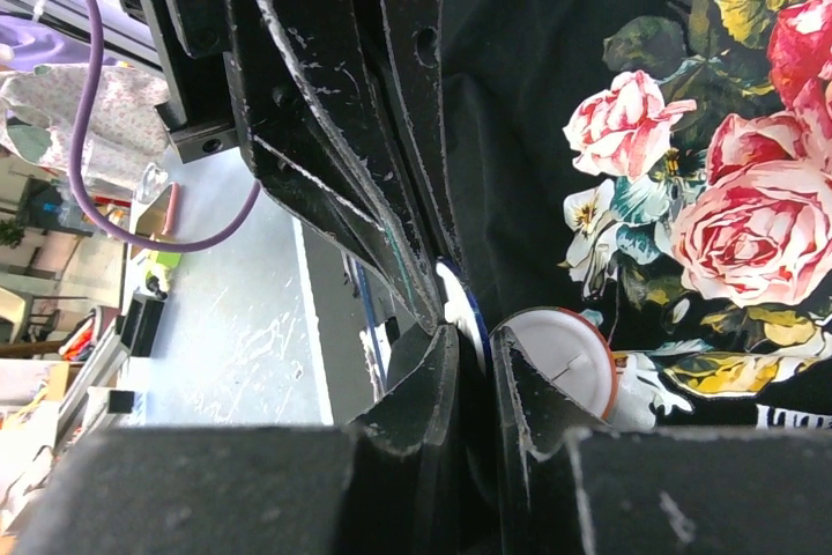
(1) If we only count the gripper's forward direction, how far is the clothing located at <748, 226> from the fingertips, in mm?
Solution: 45
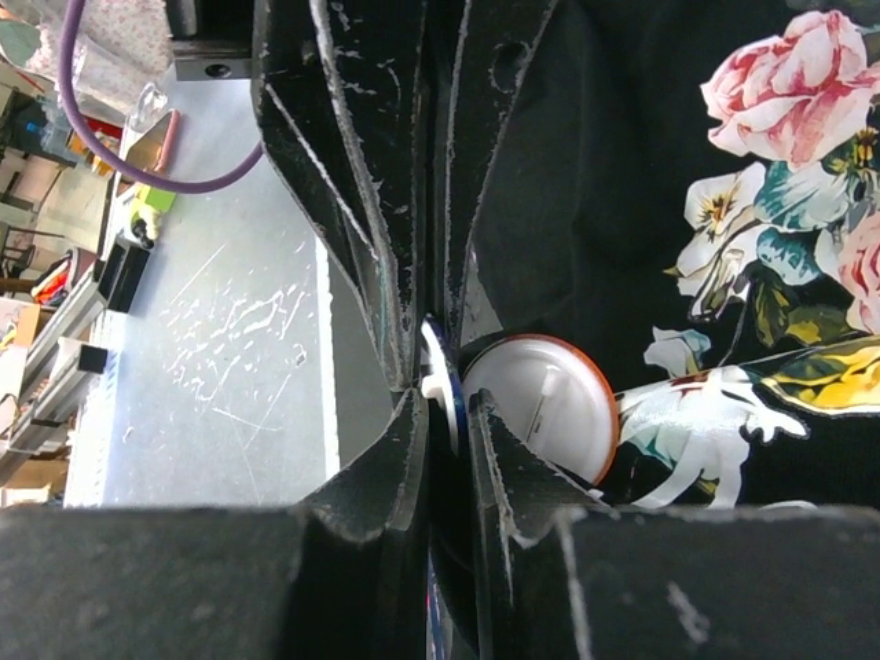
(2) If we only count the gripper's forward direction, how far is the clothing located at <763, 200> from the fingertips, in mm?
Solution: 67
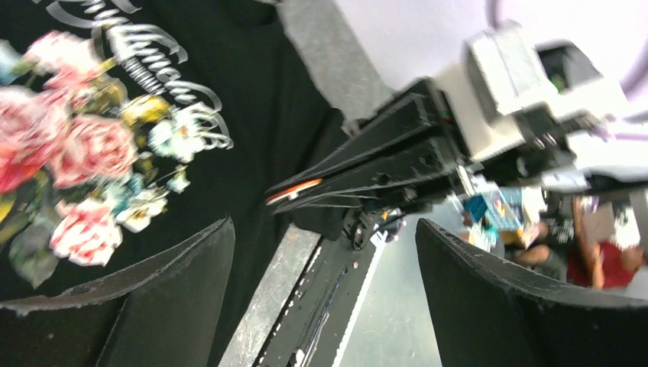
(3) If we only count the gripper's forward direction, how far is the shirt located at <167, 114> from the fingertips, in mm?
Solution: 205
